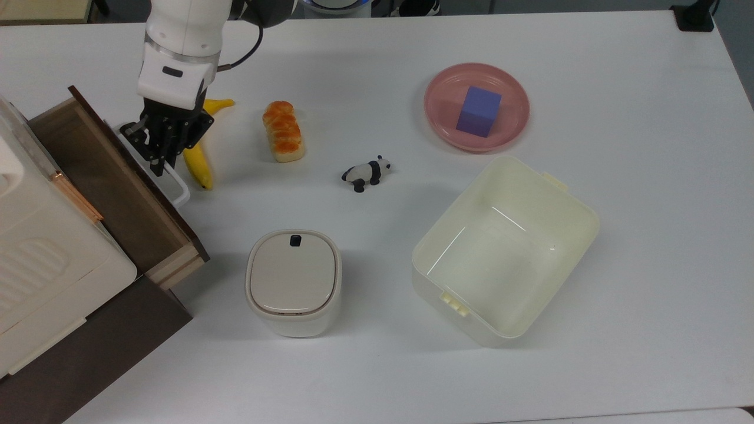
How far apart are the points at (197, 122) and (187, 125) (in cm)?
3.4
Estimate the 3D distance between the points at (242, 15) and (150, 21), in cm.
12.6
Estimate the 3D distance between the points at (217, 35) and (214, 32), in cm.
0.8
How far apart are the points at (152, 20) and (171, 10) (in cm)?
4.1
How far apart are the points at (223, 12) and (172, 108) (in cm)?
14.5
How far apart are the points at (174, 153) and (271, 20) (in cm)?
24.1
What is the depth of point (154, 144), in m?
0.738
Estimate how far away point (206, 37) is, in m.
0.600
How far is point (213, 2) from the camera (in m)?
0.568
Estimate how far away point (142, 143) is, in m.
0.690
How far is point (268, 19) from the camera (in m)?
0.674
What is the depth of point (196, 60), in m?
0.612
